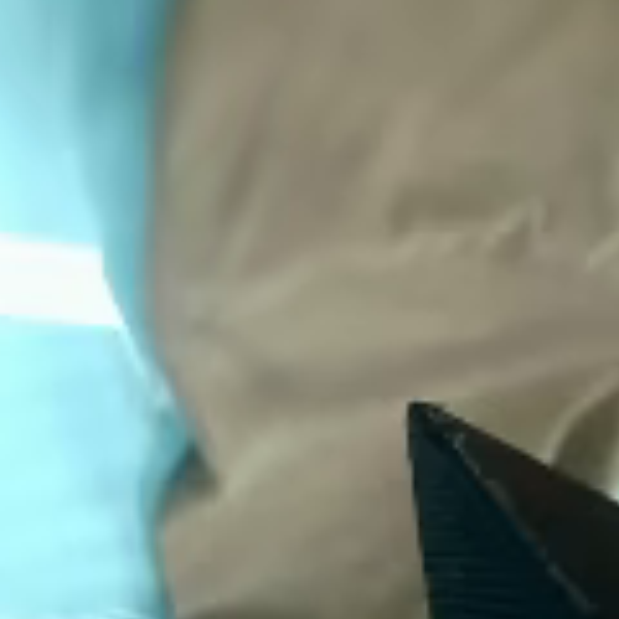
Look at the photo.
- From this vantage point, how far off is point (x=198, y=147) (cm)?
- About 23.3 cm.
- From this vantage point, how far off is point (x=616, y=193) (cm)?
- About 31.7 cm.
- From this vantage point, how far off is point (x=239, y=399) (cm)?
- About 28.8 cm.
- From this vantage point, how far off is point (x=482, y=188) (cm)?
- About 28.7 cm.
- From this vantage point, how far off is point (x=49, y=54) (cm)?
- About 20.2 cm.
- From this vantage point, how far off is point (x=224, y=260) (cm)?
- About 25.6 cm.
